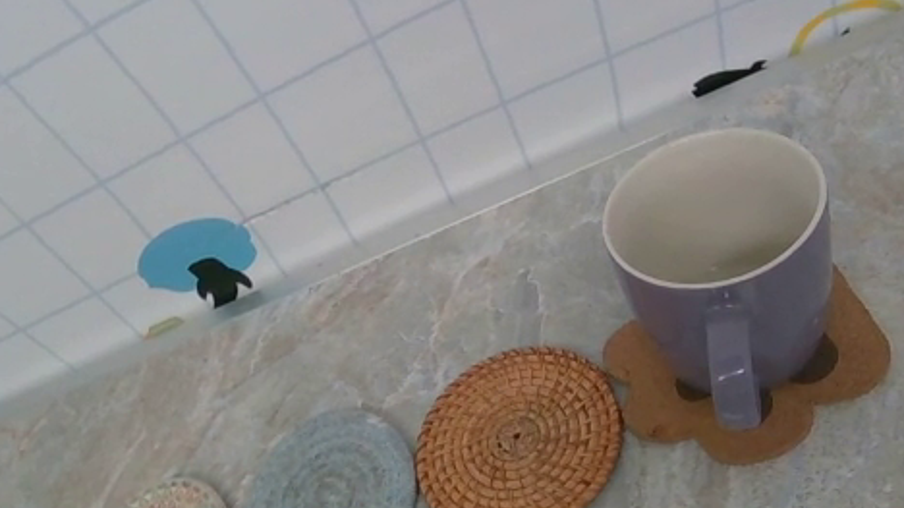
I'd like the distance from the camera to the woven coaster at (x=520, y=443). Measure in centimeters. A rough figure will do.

37 centimeters.

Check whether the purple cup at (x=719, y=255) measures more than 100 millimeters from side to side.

No.

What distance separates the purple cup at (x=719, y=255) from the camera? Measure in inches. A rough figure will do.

15 inches.

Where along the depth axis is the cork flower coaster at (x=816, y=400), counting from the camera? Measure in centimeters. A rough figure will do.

32 centimeters.

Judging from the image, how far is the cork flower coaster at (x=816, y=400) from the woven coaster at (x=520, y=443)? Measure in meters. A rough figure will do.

0.14 meters.

